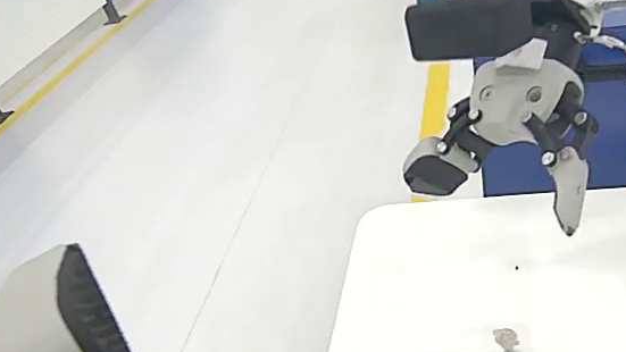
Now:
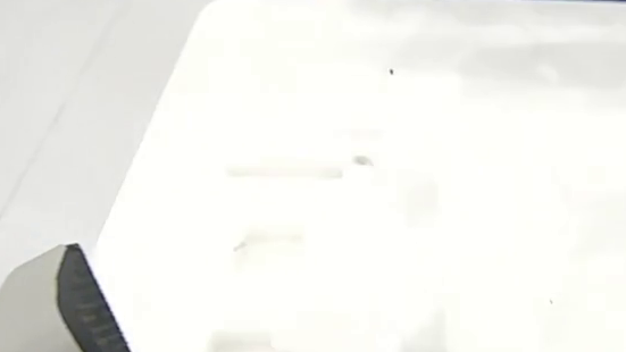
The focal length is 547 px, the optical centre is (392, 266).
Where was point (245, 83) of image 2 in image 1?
[405, 285]
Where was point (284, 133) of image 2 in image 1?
[444, 331]
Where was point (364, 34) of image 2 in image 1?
[494, 235]
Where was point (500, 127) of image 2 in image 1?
[616, 312]
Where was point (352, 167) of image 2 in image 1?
out of view
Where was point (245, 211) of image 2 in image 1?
out of view
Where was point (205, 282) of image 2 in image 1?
out of view
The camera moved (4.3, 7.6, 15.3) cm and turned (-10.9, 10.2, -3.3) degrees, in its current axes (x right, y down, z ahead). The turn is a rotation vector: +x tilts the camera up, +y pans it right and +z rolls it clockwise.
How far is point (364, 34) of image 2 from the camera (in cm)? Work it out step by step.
Match in image 1: (494, 235)
Lens distortion: small
Corrected for the turn = (494, 235) rotated by (10.9, -10.2, 3.3) degrees = (401, 133)
Shift in y = 133 - 34 = 99 px
Pixels from centre = 133 - 266 = -133 px
Depth = (focal length * move down - pixels from centre * move ahead) / shift = (547 * 7.6 - (-133) * 15.3) / 99 = (4157.2 - (-2034.9)) / 99 = 6192.1 / 99 = 62.5 cm
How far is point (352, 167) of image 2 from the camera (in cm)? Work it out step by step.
Match in image 1: out of view, so can't triangulate
Depth by eye ≈ 45.9 cm
